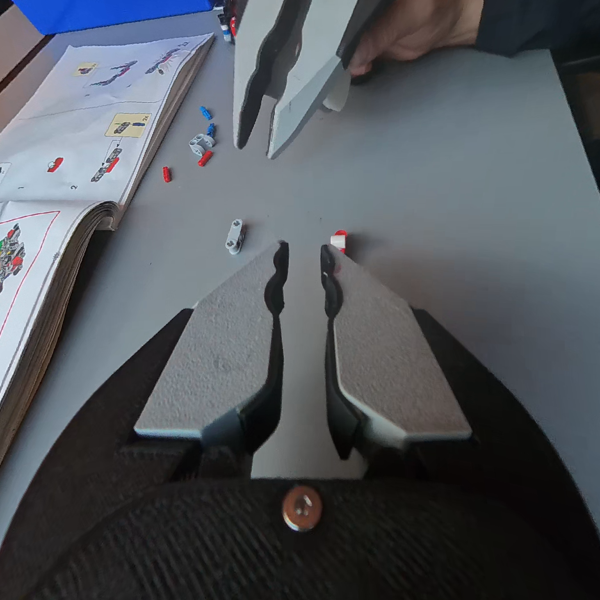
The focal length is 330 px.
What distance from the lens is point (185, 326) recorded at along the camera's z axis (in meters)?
0.090

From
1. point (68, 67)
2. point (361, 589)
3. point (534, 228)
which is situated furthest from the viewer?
point (68, 67)

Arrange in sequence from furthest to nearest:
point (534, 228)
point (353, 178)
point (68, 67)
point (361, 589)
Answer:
point (68, 67) → point (353, 178) → point (534, 228) → point (361, 589)

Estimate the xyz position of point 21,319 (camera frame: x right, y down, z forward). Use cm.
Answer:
(-16.1, 1.0, 19.6)

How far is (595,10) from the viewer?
21.1cm

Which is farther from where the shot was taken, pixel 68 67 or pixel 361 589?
pixel 68 67

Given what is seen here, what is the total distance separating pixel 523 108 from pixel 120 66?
15.71 inches

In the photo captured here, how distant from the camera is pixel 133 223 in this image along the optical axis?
0.245 metres

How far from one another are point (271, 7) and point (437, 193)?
146 mm

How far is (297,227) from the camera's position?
0.700ft

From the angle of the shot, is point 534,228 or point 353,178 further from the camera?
point 353,178

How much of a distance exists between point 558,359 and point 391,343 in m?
0.117

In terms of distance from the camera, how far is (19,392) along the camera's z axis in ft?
0.623

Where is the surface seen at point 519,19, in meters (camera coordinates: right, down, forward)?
(0.158, -0.202, 0.219)

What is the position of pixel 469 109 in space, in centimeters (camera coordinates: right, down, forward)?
(12.5, -14.1, 22.9)

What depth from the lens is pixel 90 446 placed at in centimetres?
6.4

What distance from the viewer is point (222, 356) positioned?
3.21 inches

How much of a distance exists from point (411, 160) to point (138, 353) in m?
0.210

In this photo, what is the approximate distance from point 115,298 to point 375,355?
0.194 metres

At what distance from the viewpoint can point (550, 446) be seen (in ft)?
0.207

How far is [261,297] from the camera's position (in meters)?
0.099

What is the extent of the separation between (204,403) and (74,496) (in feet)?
0.080

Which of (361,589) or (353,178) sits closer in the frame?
(361,589)
